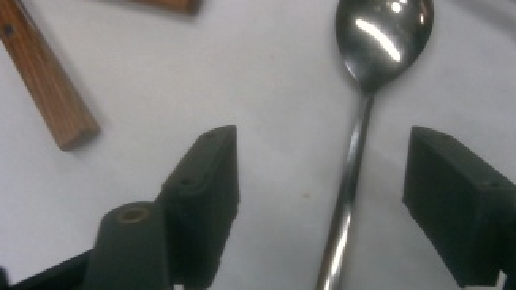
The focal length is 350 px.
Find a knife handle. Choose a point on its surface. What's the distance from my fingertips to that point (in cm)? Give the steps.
Where the fingertips would meet: pixel (317, 146), depth ~ 11.2 cm
Knife handle: pixel (68, 119), depth ~ 14.4 cm
Ahead = object depth - fingertip depth = 14.4 - 11.2 = 3.2 cm
Right of the fingertips ~ -10.2 cm
Down from the fingertips ~ -1.0 cm
Distance = sqrt(ahead**2 + right**2 + down**2) = sqrt(3.2**2 + (-10.2)**2 + (-1.0)**2) = 10.7 cm
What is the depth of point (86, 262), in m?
0.06
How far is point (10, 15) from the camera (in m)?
0.15
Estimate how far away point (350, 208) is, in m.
0.13
